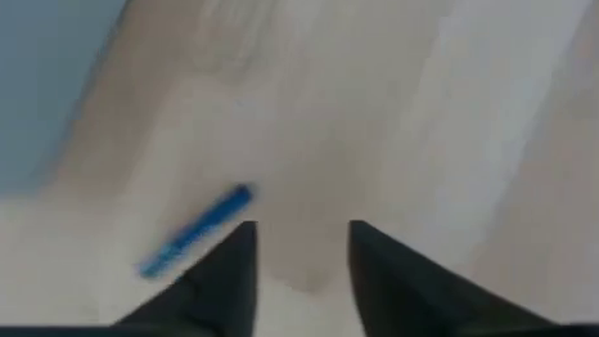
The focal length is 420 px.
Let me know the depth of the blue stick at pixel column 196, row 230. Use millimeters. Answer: About 163 mm.
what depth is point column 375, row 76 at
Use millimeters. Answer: 164 mm.
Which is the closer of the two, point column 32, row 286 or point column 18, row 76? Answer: Point column 18, row 76 sits closer.
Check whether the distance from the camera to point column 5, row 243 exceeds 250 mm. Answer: No.
